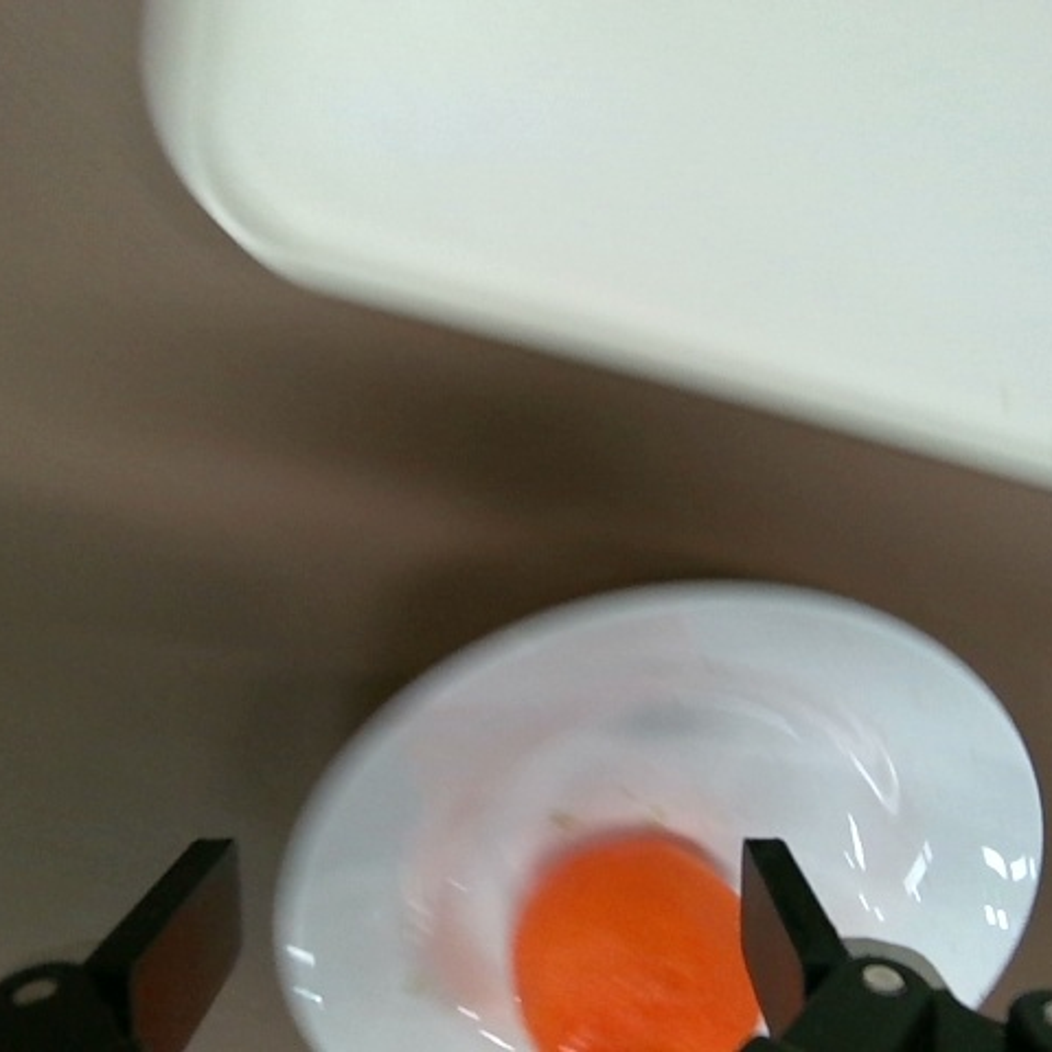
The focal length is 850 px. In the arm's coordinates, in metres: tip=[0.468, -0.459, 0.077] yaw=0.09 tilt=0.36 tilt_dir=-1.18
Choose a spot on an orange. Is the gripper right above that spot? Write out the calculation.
Orange: at (632, 956)
Spot straight below the gripper: (478, 660)
Error right in the image ≈ 0.036 m
Error up in the image ≈ -0.077 m
Image right, in the arm's axes = (cos(yaw), sin(yaw)) = (cos(0.09), sin(0.09)) = (0.996, 0.090)
Image up, in the arm's axes = (-sin(yaw), cos(yaw)) = (-0.090, 0.996)
Move = error right × image right + error up × image up = 0.036 × (0.996, 0.090) + (-0.077) × (-0.090, 0.996) = (0.043, -0.073) m
Target = tip + move = (0.468, -0.459) + (0.043, -0.073) = (0.511, -0.532) m
Length of the move = √(0.043² + (-0.073)²) = 0.085 m
Lined up (within 0.02 m)? 0.085 ≥ 0.02, so no
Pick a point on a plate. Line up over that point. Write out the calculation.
Plate: at (717, 678)
Spot straight below the gripper: (478, 660)
Error right in the image ≈ 0.071 m
Error up in the image ≈ -0.019 m
Image right, in the arm's axes = (cos(yaw), sin(yaw)) = (cos(0.09), sin(0.09)) = (0.996, 0.090)
Image up, in the arm's axes = (-sin(yaw), cos(yaw)) = (-0.090, 0.996)
Move = error right × image right + error up × image up = 0.071 × (0.996, 0.090) + (-0.019) × (-0.090, 0.996) = (0.072, -0.013) m
Target = tip + move = (0.468, -0.459) + (0.072, -0.013) = (0.540, -0.472) m
Length of the move = √(0.072² + (-0.013)²) = 0.073 m
Lined up before moving (within 0.02 m)? 0.073 ≥ 0.02, so no
